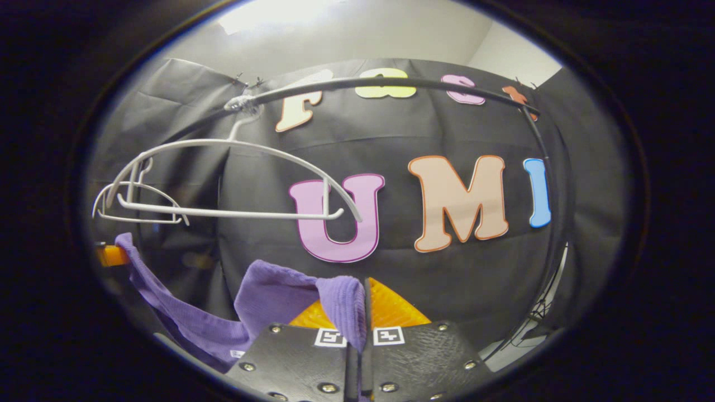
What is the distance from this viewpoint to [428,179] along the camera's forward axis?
0.464m

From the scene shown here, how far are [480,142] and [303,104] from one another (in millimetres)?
679

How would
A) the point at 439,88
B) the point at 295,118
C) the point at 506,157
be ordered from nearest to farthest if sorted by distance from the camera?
the point at 439,88, the point at 506,157, the point at 295,118

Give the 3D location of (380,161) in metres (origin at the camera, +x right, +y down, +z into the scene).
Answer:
(0.065, -0.148, 0.508)

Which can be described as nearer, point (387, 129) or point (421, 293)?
point (421, 293)

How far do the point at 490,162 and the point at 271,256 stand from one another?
80.1 cm

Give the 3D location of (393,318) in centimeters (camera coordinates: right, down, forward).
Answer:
(2.0, 7.2, 8.0)

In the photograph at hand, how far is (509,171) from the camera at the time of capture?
444 millimetres

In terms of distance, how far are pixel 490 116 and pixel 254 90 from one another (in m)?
1.188

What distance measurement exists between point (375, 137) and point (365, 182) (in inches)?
6.65

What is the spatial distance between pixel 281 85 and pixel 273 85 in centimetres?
6.3

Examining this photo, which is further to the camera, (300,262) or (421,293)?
(300,262)

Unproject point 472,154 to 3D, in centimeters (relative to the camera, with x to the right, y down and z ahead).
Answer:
(36.7, -18.4, 46.8)

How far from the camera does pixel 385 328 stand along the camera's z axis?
6.8 centimetres

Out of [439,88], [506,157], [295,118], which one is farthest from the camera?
[295,118]

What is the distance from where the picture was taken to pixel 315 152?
1.805ft

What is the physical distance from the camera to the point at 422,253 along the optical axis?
468 mm

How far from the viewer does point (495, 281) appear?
0.415 meters

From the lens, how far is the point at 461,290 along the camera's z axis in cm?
43.3

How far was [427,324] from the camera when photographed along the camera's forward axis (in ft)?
0.213

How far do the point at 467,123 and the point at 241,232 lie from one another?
907 mm

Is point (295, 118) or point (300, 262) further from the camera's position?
point (295, 118)

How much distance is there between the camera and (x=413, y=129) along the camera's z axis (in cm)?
50.7
